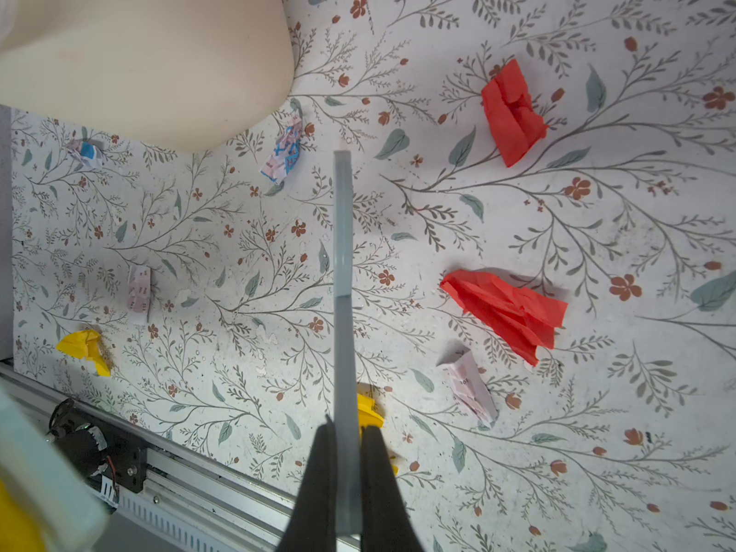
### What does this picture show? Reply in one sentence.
A gripper's view looking down on a white surface with a floral and leaf pattern, scattered with crumpled red, yellow, pink and blue wrappers or scraps, with part of a cream-coloured object at the upper left and a metal rail at the lower left.

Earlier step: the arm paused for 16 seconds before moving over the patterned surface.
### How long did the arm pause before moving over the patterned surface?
16 seconds

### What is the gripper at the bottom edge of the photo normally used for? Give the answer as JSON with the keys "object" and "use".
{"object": "gripper", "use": "grasping and holding objects"}

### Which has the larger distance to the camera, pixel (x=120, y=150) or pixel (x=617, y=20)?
pixel (x=120, y=150)

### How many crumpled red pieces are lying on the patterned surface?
Two

